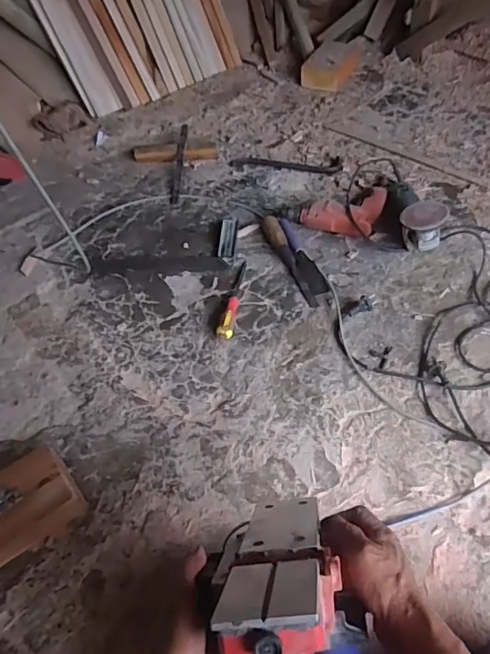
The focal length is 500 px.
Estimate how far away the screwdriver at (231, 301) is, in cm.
105.7
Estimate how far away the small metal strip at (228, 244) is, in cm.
117.6
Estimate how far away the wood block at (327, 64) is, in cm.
165.0
